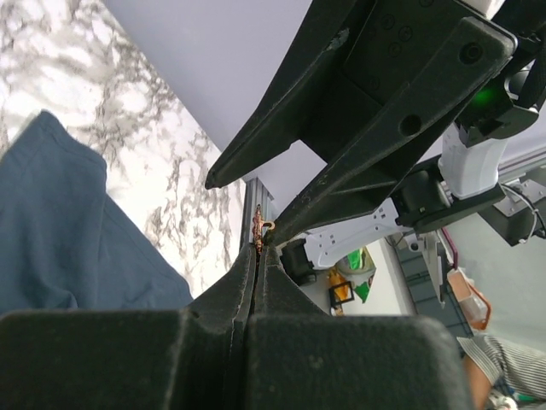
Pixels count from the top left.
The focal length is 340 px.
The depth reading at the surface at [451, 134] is 35.6 cm.
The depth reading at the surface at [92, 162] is 40.3 cm.
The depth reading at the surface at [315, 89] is 16.9 cm.
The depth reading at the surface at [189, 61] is 70.8 cm.
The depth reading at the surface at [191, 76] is 72.9 cm.
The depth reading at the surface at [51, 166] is 36.4 cm.
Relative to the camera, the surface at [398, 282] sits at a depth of 264.1 cm.
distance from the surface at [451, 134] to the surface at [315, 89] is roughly 25.2 cm
